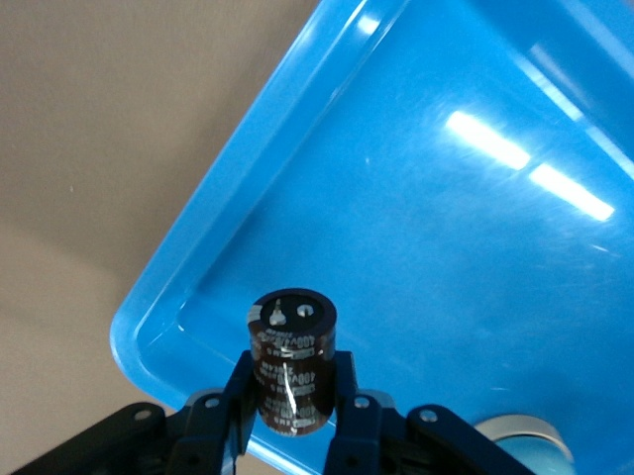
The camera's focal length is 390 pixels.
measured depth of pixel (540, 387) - 22.5 cm.
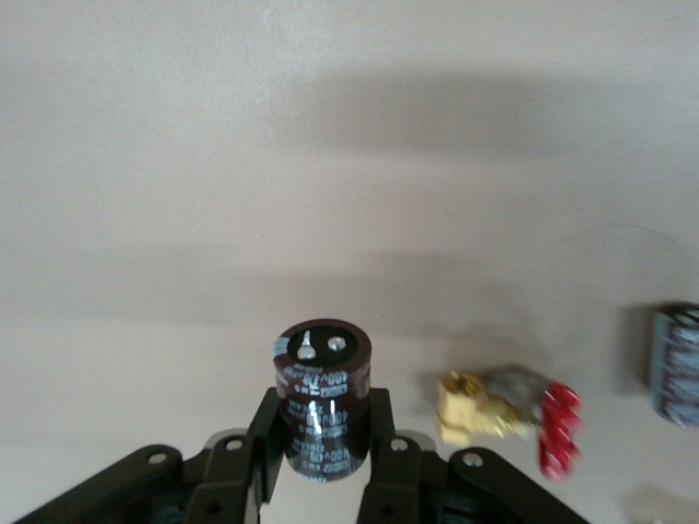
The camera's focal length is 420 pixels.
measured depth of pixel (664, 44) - 18.5 cm.
